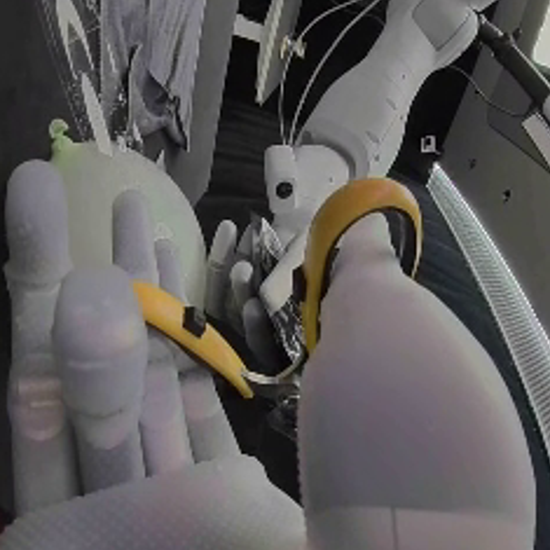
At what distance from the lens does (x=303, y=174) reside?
327mm

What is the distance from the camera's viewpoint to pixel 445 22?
0.353m

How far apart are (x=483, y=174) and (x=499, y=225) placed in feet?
1.422

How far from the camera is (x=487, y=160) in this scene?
207.5 centimetres

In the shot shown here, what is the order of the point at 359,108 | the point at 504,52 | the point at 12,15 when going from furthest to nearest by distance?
the point at 504,52 → the point at 359,108 → the point at 12,15

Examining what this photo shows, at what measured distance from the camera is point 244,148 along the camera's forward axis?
1.966m

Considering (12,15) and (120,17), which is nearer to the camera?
(12,15)

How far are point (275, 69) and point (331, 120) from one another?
5.122ft

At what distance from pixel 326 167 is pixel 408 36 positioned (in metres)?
0.207

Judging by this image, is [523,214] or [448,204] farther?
[448,204]

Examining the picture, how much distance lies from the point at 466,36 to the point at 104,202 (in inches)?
18.94

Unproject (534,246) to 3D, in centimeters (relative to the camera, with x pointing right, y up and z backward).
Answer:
(154.4, 16.6, -153.2)

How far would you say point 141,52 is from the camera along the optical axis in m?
0.322

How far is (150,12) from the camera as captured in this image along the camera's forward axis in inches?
12.31

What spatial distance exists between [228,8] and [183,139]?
27.5 centimetres

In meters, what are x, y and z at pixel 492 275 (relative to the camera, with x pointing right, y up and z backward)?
(1.425, 0.026, -1.809)

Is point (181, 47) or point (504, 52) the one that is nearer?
point (181, 47)

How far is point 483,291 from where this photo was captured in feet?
6.117

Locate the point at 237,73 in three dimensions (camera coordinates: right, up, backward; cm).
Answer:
(-29.4, 135.2, -245.7)

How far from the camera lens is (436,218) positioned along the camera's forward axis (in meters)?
2.355

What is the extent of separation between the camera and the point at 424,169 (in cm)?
277.6

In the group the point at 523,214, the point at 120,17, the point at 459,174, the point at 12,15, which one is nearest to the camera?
the point at 12,15

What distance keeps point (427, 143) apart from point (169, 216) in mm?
3010
